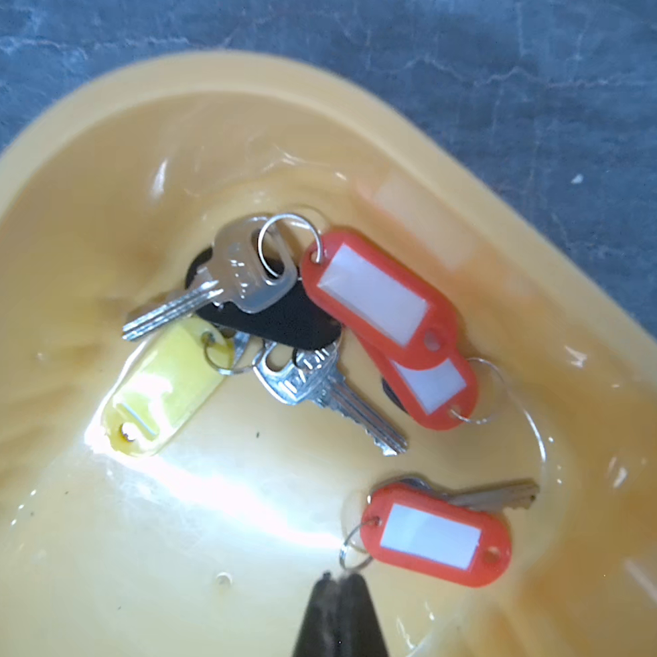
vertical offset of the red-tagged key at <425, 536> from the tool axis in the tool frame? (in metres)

Shift 0.026 metres down.

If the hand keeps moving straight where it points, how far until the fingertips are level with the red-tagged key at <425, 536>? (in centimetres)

3.5 centimetres forward.

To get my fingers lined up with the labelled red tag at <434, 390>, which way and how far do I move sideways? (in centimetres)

About 2.7 centimetres right.

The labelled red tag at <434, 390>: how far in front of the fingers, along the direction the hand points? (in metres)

0.047 metres forward.

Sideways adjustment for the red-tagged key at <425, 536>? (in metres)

Something like 0.026 metres right.

